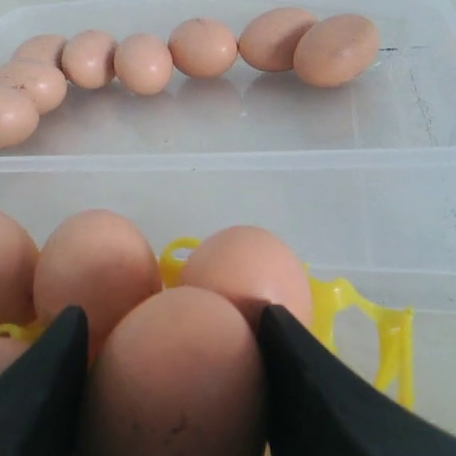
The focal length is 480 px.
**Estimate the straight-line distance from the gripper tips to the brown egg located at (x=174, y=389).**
About 0.030 m.

